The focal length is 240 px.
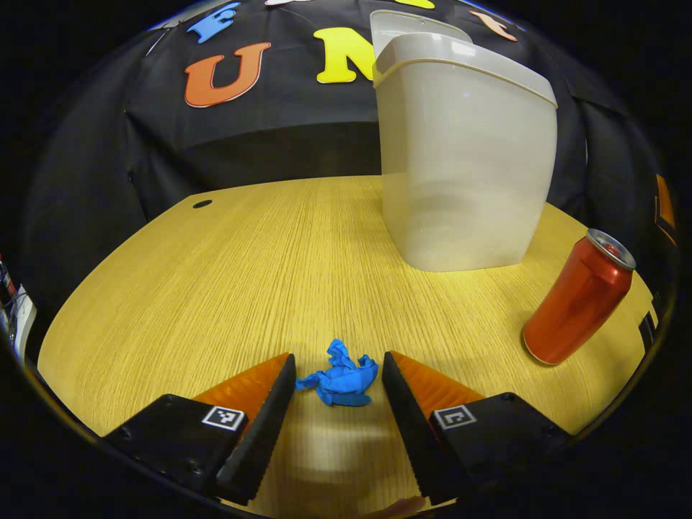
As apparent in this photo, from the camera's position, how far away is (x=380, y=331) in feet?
0.52

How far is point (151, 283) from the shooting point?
204 millimetres

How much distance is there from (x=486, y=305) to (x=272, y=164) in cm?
63.1

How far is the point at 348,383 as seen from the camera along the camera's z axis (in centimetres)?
11.4

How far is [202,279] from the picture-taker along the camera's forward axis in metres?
0.21

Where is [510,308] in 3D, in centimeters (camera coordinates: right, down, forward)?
(15.1, 5.0, 16.6)

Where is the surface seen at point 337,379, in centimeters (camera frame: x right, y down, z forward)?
(-0.5, 7.8, 11.6)

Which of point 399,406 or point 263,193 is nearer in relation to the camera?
point 399,406

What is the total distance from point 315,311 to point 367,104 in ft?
1.97

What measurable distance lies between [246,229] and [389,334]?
0.868ft

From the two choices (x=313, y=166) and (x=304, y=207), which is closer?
(x=304, y=207)

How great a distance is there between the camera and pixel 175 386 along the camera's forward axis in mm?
105

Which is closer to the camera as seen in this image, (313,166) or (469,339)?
(469,339)

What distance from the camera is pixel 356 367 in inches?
4.97

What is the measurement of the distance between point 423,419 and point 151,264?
0.36 metres

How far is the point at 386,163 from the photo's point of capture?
25.0 cm

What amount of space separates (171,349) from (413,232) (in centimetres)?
24.2

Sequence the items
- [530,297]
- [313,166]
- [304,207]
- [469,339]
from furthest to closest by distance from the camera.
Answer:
[313,166], [304,207], [530,297], [469,339]

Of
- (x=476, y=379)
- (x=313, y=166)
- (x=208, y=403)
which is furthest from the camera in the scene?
(x=313, y=166)

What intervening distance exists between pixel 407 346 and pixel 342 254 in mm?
138

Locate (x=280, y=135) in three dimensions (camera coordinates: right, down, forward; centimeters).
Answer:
(-17.8, -38.7, 52.6)

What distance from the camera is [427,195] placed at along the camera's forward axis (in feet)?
0.58

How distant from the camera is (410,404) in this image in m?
0.08
